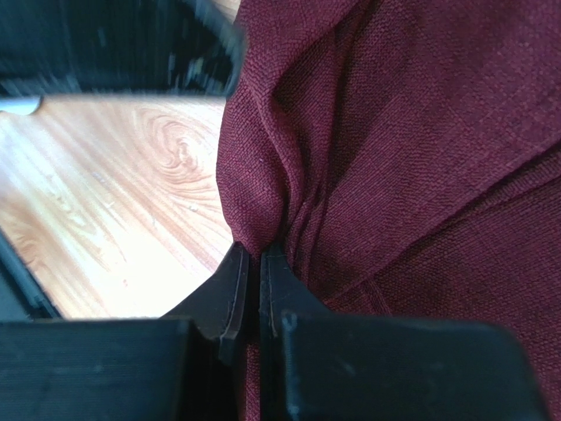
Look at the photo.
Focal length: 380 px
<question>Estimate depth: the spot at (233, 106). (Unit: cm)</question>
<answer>12.5 centimeters</answer>
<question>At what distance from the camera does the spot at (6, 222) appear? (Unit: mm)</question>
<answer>309 millimeters</answer>
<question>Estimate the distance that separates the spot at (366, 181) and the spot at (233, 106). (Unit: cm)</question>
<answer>5.2 centimeters</answer>
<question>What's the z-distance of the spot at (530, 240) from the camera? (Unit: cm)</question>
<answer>11.0 centimeters</answer>
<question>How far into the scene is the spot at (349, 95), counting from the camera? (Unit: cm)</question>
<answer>12.9 centimeters</answer>
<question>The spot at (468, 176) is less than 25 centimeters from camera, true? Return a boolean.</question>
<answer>true</answer>
